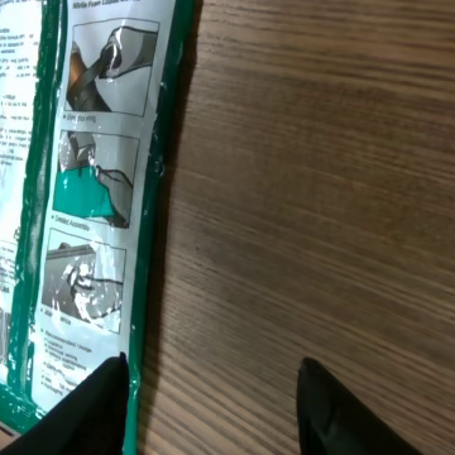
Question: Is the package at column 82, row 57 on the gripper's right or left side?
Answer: left

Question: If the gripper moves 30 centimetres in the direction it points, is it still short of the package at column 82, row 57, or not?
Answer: no

